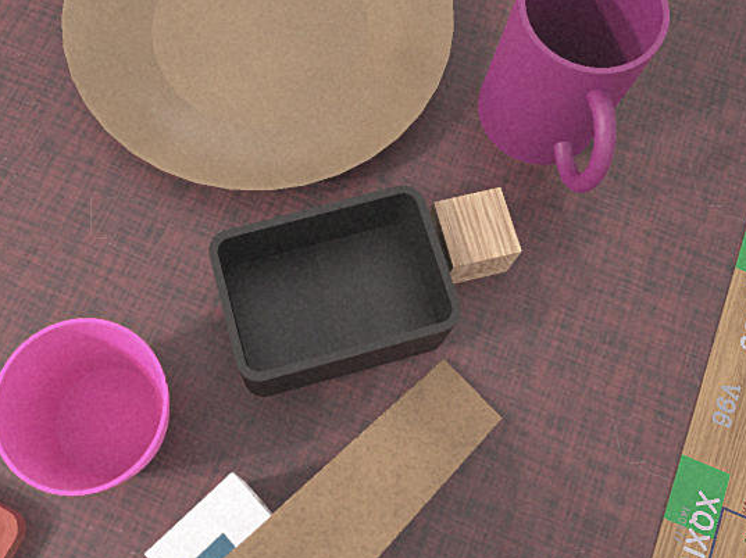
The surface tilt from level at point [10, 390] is 84 deg.
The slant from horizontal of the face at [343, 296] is 0 deg.
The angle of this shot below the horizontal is 74 deg.
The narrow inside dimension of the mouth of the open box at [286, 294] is 0.07 meters.
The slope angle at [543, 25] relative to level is 90 deg.
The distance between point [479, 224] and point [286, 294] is 0.11 meters.
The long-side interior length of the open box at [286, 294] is 0.10 meters.
